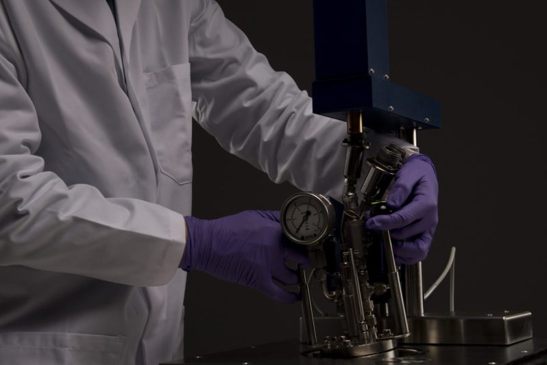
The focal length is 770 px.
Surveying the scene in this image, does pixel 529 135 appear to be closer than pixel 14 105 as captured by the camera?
No

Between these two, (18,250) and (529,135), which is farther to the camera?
(529,135)

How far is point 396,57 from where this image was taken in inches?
91.7

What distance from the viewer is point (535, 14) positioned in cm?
216

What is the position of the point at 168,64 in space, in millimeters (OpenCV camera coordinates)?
(-174, -197, 1280)

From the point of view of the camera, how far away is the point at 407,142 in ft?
3.99

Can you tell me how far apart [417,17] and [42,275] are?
1602mm

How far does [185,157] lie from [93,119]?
19cm

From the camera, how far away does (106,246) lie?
973 millimetres

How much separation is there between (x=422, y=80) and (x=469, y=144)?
0.79 feet

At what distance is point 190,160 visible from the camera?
1.27 metres

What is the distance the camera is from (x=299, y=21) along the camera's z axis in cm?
250

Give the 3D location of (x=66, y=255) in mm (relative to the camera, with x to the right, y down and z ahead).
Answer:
(-260, 92, 964)

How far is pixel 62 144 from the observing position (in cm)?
108

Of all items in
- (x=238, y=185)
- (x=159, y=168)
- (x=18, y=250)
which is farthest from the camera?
(x=238, y=185)

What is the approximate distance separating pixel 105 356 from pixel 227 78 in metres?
0.62

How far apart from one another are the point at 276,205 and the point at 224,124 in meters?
1.01

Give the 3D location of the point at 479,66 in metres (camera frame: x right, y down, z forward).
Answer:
(0.60, -0.34, 2.22)

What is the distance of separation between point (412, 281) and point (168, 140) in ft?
1.44

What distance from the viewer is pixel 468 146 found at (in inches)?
87.6

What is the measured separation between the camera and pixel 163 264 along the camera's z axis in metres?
1.01

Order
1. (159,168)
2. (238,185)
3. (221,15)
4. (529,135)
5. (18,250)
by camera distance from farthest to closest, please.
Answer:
(238,185) > (529,135) > (221,15) > (159,168) > (18,250)
